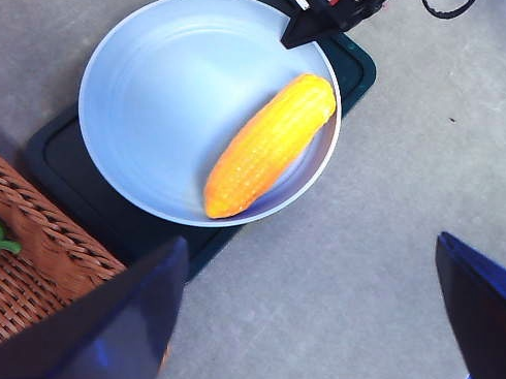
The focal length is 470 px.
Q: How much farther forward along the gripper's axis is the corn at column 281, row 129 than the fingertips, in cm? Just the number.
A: 22.8
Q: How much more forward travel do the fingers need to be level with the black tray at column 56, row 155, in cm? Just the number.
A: 22.8
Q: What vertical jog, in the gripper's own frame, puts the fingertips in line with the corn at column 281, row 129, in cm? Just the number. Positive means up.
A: -4.9
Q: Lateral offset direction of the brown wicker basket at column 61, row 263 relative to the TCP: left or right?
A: left
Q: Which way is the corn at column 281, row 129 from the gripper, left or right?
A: left
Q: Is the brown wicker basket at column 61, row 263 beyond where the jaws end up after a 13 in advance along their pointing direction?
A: no
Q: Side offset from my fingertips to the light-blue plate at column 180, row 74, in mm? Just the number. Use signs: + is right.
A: -114
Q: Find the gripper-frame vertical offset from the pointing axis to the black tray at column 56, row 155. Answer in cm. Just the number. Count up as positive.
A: -7.0
